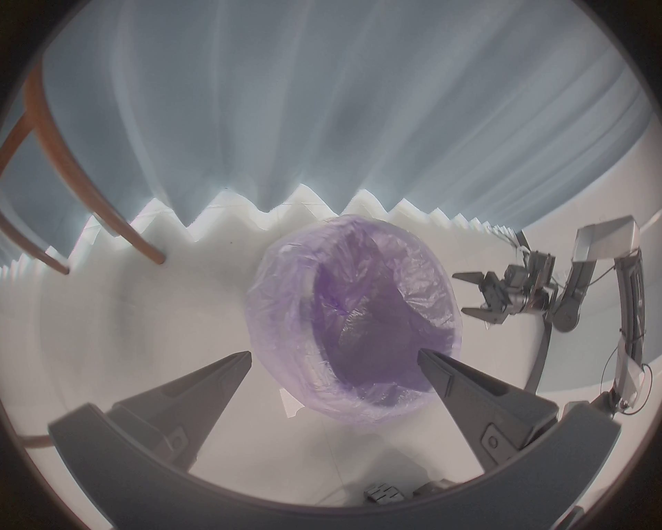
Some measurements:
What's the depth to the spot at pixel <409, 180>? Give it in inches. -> about 18.2in
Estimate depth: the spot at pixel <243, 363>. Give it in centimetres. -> about 8.2cm
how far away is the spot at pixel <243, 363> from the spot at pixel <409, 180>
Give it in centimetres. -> about 55.5cm
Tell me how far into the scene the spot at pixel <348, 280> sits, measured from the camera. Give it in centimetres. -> about 20.1cm
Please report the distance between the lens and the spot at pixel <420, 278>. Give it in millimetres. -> about 232mm
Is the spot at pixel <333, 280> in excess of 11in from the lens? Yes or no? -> no
